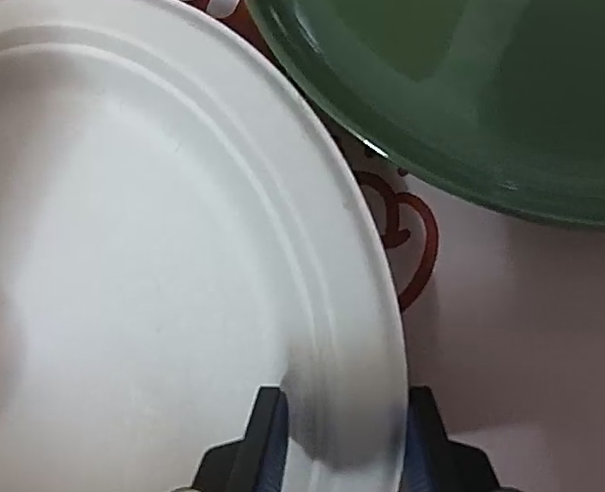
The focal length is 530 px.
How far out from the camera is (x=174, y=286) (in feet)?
0.447

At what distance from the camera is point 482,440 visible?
0.124 metres

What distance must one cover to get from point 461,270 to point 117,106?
0.335 ft

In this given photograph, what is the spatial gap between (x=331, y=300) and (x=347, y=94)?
48mm

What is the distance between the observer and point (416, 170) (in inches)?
4.42

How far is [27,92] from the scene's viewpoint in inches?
5.57

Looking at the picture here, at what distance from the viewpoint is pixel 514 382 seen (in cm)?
12.3

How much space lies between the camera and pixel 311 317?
12.0 centimetres

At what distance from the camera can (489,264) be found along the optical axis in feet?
0.410

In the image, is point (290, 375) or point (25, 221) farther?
point (25, 221)

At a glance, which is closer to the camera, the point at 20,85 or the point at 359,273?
the point at 359,273

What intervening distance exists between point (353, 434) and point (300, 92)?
0.268ft

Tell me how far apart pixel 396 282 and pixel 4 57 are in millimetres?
134

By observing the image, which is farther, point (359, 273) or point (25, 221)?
point (25, 221)

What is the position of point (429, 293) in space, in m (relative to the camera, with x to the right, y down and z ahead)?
(0.032, 0.012, 0.127)

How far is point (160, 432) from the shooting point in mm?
136

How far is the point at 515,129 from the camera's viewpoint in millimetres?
116

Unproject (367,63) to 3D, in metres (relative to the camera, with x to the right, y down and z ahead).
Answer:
(0.015, -0.044, 0.121)

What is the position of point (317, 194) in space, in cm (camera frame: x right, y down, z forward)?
(0.3, -1.2, 11.9)

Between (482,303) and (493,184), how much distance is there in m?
0.031

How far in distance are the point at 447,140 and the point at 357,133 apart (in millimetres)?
22
